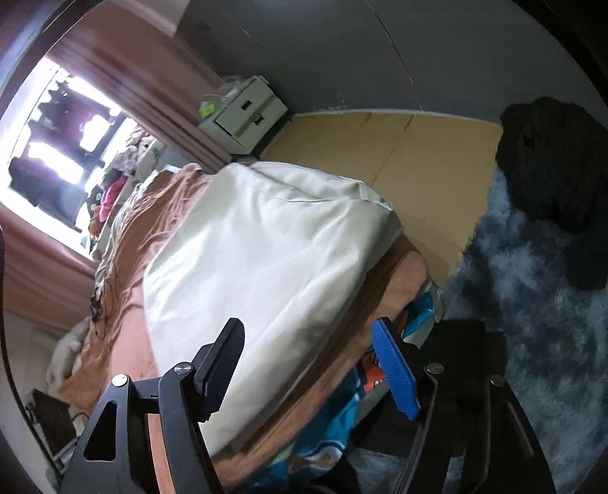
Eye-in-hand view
> Which is further off, point x=267, y=208 or point x=362, y=248?
Point x=267, y=208.
> Need depth of the cream garment @ x=258, y=266 from the camera. (in cm) Round it.
21 centimeters.
> What is the distance between the camera and point x=477, y=136 in cm? Round it.
59 centimeters.
